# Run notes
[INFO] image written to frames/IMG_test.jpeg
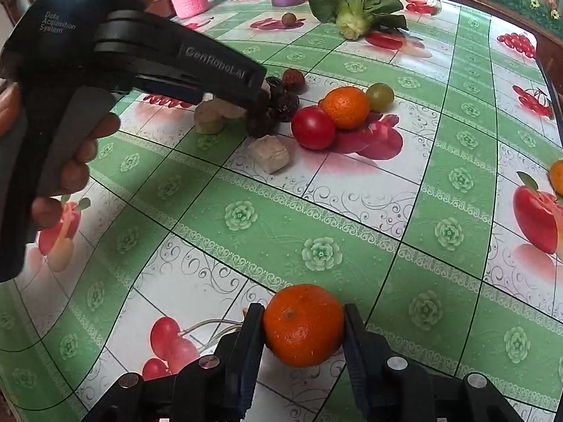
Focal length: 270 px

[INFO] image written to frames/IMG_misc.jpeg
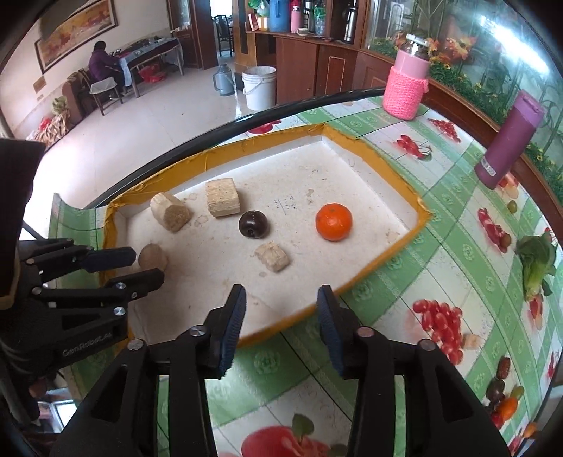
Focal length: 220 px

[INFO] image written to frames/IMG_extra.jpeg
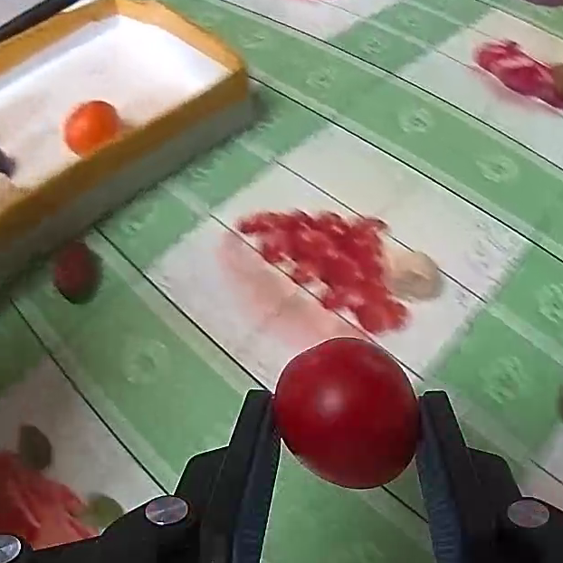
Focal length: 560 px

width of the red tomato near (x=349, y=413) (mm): 29
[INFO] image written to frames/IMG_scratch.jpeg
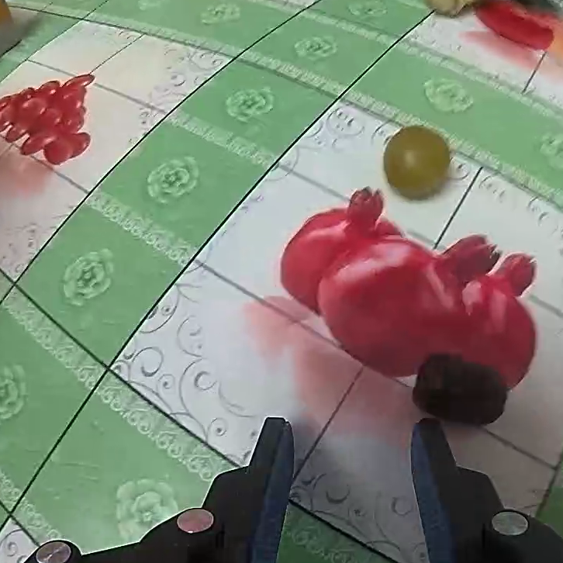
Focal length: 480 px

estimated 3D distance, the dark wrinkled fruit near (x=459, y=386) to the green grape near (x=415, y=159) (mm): 76
